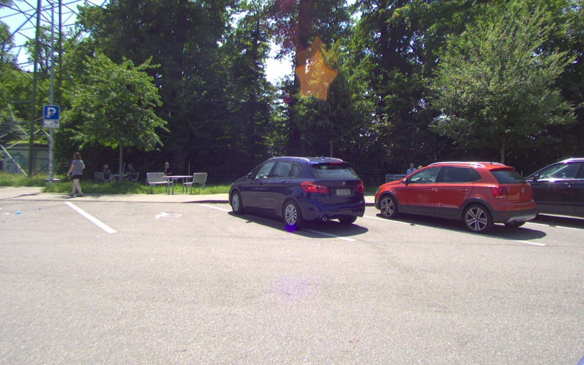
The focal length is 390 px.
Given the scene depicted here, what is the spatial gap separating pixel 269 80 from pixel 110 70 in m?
11.3

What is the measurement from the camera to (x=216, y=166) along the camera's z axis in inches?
1133

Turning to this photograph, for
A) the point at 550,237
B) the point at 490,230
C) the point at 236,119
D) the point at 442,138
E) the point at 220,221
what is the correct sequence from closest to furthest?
the point at 550,237, the point at 490,230, the point at 220,221, the point at 442,138, the point at 236,119

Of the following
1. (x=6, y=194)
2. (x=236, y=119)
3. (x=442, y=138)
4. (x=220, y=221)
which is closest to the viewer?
(x=220, y=221)

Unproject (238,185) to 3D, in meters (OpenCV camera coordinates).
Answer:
(-1.45, 0.07, 10.57)

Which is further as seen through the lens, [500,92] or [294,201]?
[500,92]

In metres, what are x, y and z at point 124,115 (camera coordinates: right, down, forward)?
(-7.72, -2.96, 17.71)

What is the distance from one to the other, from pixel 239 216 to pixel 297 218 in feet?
7.72

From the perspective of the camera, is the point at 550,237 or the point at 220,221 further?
the point at 220,221

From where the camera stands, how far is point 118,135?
59.3 feet

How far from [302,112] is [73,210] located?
10362mm

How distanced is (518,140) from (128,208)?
20.0 meters

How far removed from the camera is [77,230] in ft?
26.0

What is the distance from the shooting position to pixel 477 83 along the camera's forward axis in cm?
1675

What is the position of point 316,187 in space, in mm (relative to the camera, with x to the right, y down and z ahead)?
(520, 84, 8166)

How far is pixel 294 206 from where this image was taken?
8575mm

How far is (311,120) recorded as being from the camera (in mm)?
18273

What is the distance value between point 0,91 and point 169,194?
49350mm

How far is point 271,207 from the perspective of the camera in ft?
30.2

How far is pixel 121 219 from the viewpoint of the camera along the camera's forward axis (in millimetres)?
9508

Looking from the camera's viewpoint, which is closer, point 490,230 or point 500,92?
point 490,230

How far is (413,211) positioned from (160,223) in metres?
6.13

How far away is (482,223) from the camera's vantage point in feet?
27.3
